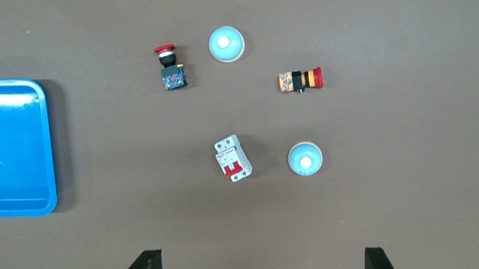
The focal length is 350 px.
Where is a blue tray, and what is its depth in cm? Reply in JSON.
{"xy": [28, 188], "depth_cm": 68.3}
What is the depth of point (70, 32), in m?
0.644
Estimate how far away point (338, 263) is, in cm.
68.1
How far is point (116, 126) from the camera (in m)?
0.664
